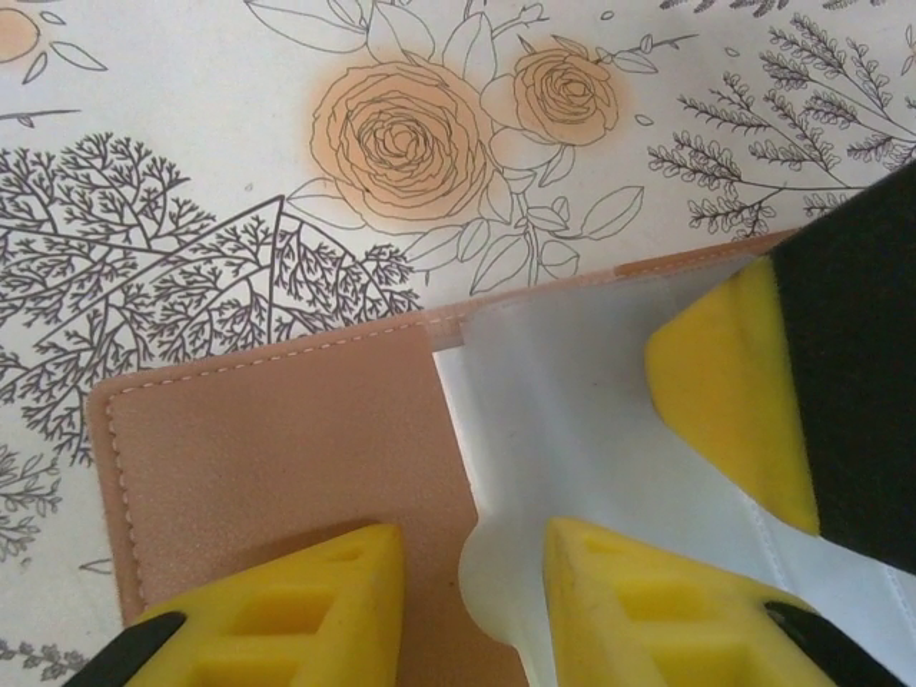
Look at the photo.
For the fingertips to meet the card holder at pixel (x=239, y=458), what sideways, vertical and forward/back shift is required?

left: 41 mm, up: 12 mm, forward: 9 mm

